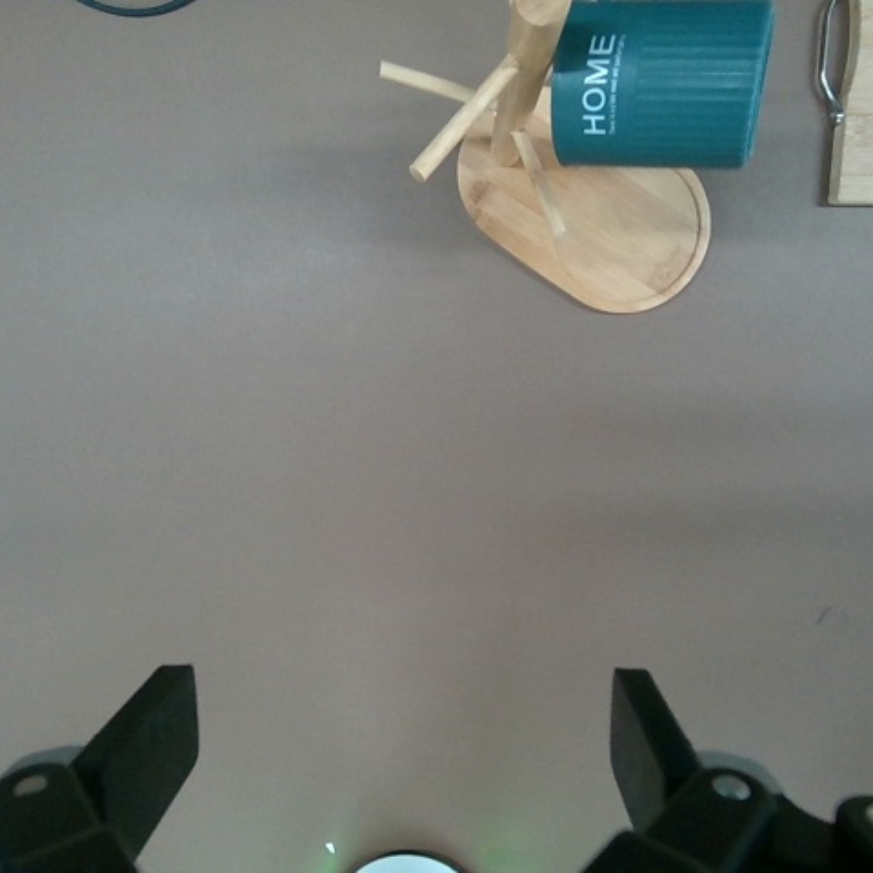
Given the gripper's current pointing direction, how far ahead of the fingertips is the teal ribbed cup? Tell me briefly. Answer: 19.3cm along the approach axis.
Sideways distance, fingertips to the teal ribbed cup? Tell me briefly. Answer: Looks like 11.1cm right.
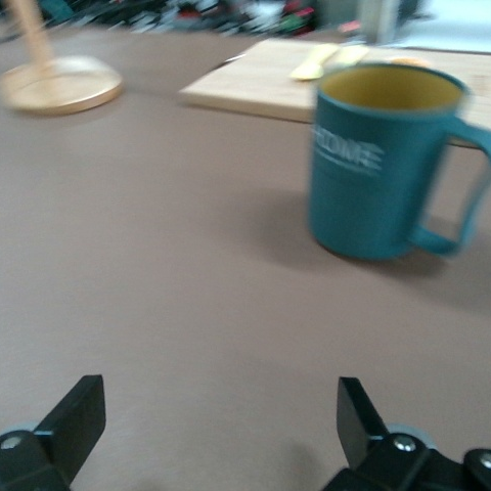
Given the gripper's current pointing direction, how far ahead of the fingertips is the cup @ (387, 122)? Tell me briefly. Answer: 3.2cm along the approach axis.
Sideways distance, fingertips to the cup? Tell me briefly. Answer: Looks like 7.7cm right.
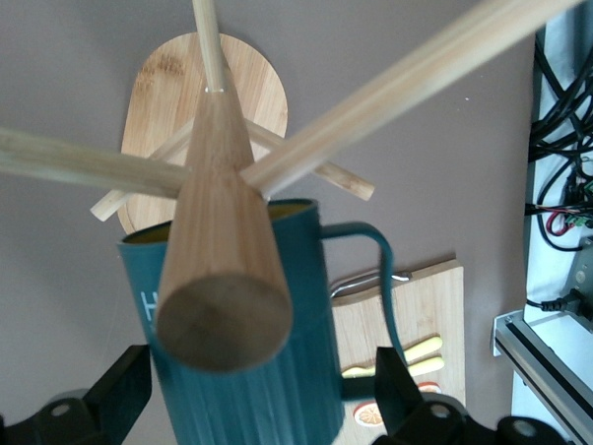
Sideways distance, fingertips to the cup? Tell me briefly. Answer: Looks like 0.8cm right.
